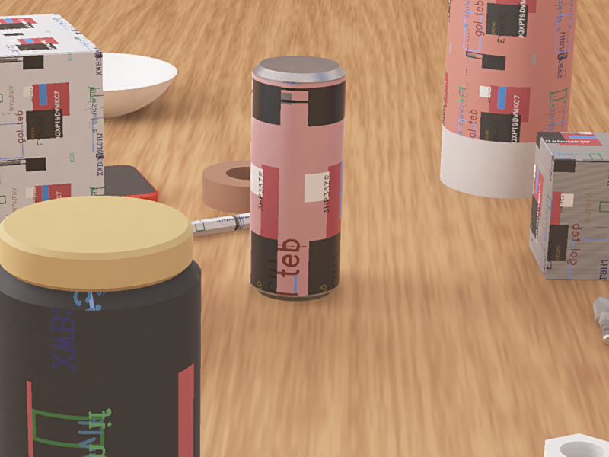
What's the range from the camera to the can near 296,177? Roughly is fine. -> It's about 0.96 m away.
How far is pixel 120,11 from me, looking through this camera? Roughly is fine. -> Around 1.78 m.
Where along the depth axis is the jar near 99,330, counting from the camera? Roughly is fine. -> Estimated at 0.62 m.
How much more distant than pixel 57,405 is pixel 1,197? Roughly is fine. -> Roughly 0.24 m.
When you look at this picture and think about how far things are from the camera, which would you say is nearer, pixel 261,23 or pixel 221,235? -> Should be pixel 221,235.
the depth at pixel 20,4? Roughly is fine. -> Close to 1.80 m.
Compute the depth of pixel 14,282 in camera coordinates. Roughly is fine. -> Maybe 0.63 m.
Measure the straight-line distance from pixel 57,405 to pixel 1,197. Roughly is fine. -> It comes to 0.26 m.
